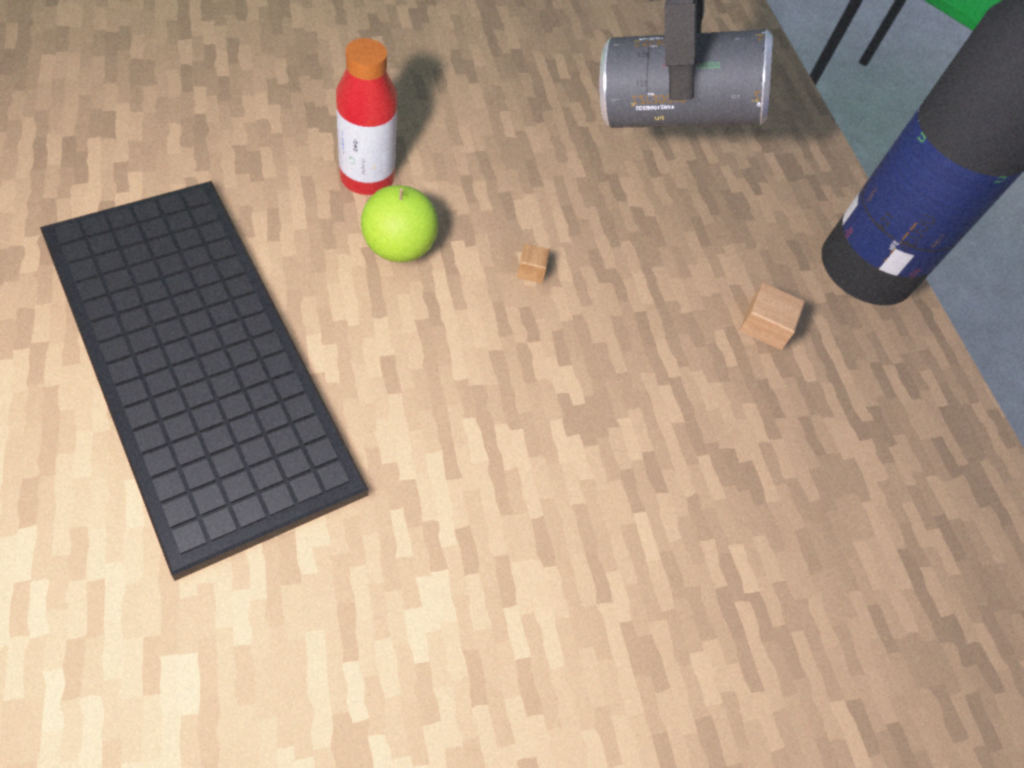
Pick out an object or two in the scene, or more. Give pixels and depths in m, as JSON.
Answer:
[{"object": "bottle", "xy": [366, 119], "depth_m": 0.629}, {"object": "can", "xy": [716, 81], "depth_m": 0.590}]

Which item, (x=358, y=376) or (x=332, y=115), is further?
(x=332, y=115)

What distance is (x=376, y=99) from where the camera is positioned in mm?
621

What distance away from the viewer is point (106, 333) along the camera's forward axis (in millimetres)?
575

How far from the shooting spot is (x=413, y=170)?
0.720 meters

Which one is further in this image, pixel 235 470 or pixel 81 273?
pixel 81 273

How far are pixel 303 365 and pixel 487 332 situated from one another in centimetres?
14.3

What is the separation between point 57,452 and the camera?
0.544 m

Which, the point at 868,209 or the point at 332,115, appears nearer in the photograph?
the point at 868,209

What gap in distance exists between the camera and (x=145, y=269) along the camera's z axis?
1.993ft

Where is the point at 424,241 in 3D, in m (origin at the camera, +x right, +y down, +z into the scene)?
(-0.068, -0.110, 0.636)

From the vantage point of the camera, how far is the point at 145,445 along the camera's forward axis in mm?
537

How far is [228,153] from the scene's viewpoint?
0.700 meters

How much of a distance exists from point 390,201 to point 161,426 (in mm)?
231

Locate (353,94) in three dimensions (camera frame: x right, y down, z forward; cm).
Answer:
(-11.9, -21.7, 61.7)

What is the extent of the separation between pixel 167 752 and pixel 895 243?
62.5 cm

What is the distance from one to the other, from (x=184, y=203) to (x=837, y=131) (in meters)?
0.624

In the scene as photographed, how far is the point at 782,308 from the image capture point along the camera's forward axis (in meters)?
0.664
